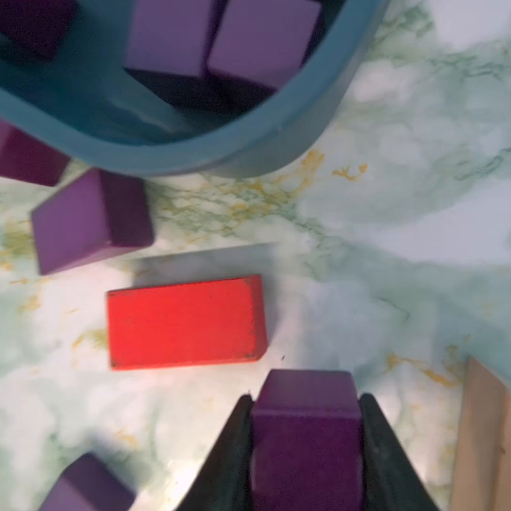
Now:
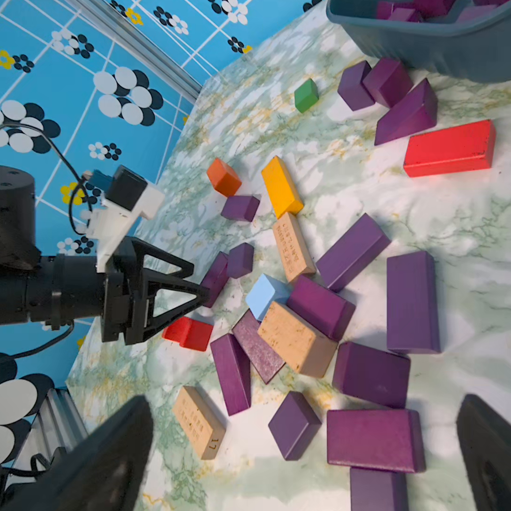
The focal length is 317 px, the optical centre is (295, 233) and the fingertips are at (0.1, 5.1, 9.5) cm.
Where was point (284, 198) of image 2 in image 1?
out of view
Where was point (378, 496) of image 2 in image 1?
out of view
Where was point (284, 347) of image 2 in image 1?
out of view
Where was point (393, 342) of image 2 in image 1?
out of view
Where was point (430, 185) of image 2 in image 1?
[176, 376]
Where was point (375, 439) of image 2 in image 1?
out of view
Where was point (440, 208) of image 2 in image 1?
[205, 424]
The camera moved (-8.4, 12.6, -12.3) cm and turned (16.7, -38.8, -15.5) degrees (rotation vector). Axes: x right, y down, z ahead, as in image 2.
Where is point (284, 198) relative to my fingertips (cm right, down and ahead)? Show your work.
In image 1: out of view, so can't triangulate
Depth by eye ≈ 33.6 cm
Right of the camera ≈ -1.2 cm
Down from the camera ≈ -3.4 cm
Offset = (right, down, depth) − fingertips = (-1.2, -3.4, 33.6) − (0.1, 5.1, 9.5) = (-1.3, -8.5, 24.1) cm
Is that point where the fingertips would close? no
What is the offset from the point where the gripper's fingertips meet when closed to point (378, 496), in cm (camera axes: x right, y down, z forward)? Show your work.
In image 1: out of view, so can't triangulate
Depth by eye ≈ 17.0 cm
Right of the camera ≈ 4.4 cm
Down from the camera ≈ 13.2 cm
Offset = (right, down, depth) − fingertips = (4.4, 13.2, 17.0) − (0.1, 5.1, 9.5) = (4.3, 8.1, 7.5) cm
Is that point where the fingertips would close? no
